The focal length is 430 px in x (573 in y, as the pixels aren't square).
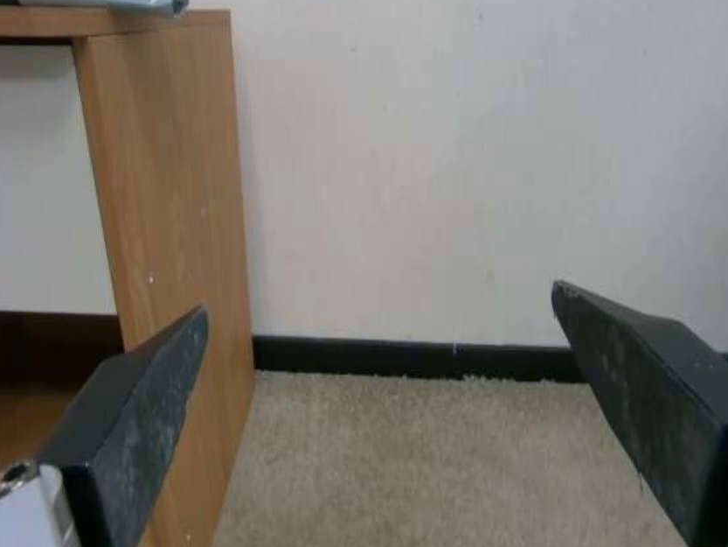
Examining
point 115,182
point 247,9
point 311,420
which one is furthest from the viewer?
point 311,420

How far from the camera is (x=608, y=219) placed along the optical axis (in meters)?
0.681

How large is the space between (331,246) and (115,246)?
407 millimetres

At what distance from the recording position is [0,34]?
24.4 cm

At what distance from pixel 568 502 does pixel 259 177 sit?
56.8cm

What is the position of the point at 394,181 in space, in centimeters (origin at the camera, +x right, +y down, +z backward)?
(4.8, -10.7, -65.6)

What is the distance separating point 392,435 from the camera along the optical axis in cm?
67.6

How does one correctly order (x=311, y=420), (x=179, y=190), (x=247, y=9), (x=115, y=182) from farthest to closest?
(x=311, y=420) > (x=247, y=9) > (x=179, y=190) > (x=115, y=182)

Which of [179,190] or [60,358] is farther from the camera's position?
[60,358]

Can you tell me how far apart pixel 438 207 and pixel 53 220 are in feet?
1.666

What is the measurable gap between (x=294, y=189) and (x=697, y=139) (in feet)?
1.988

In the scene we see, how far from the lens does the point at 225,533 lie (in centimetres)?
52.7

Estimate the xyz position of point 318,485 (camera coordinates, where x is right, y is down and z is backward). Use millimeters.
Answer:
(-63, 223, -599)

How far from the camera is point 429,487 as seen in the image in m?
0.609

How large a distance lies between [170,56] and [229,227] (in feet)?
0.676

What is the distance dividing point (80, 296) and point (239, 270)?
28.4 cm

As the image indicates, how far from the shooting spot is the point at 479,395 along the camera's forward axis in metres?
0.752

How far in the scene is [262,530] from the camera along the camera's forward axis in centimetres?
53.3

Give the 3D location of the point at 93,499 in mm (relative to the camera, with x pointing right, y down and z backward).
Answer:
(-47, 30, -73)

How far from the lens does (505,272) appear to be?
2.332ft

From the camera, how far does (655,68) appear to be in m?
0.606

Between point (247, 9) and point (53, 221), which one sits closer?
point (53, 221)

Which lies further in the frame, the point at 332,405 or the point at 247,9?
the point at 332,405
